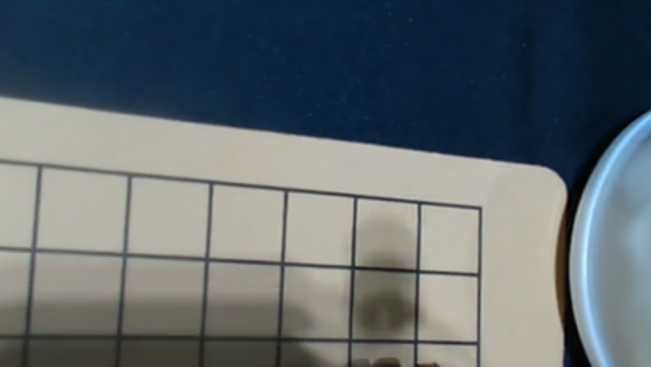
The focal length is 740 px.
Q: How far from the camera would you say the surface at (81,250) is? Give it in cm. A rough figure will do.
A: 20
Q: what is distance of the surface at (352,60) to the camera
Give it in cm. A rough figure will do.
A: 24
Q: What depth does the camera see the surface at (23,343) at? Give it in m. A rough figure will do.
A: 0.19
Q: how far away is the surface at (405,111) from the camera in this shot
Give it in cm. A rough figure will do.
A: 25
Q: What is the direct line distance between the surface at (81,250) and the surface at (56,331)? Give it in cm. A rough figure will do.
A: 2
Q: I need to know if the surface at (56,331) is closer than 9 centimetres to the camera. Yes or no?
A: No
